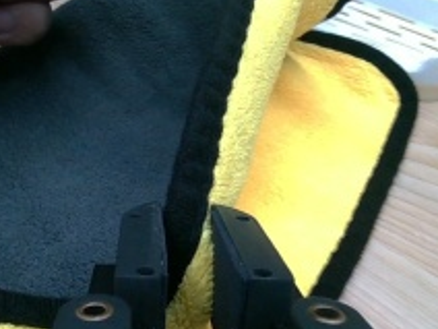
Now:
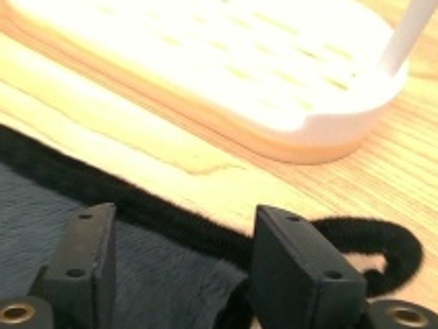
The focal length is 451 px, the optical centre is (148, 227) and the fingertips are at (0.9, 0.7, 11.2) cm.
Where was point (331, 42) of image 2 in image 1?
[437, 27]
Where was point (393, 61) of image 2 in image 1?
out of view
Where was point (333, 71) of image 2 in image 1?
out of view
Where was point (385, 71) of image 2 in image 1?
out of view
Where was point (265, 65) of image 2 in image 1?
[391, 38]
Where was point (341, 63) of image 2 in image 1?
out of view
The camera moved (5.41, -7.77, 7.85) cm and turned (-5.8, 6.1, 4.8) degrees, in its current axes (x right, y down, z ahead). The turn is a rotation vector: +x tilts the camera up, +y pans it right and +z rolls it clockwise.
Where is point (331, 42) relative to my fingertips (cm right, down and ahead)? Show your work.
In image 1: (437, 27)
Lens distortion: small
Without the rotation = (437, 27) rotated by (5.8, -6.1, -4.8) degrees = (367, -38)
Disparity in y = -38 - 42 = -80 px
Pixels from centre = -38 - 227 = -265 px
Depth = (focal length * move down - pixels from centre * move ahead) / disparity = (451 * (-7.77) - (-265) * 7.85) / (-80) = (-3504.27 - (-2080.25)) / (-80) = -1424.02 / (-80) = 17.8 cm
Right of the camera = (x - centre x) * depth / focal length = (331 - 148) * 17.8 / 451 = 7.2 cm
Down from the camera = (y - centre y) * depth / focal length = (42 - 227) * 17.8 / 451 = -7.3 cm
Offset = (right, down, depth) - fingertips = (7.2, -7.3, 17.8) - (0.9, 0.7, 11.2) = (6.3, -8.0, 6.6) cm
If I closed now, would that point be between the fingertips? no
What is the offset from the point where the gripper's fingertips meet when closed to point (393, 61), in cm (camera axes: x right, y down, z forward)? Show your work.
In image 1: out of view, so can't triangulate
Depth ≈ 13.9 cm
Right of the camera ≈ 7.7 cm
Down from the camera ≈ -5.2 cm
Offset = (right, down, depth) - fingertips = (7.7, -5.2, 13.9) - (0.9, 0.7, 11.2) = (6.8, -5.9, 2.7) cm
If I closed now, would that point be between the fingertips? no
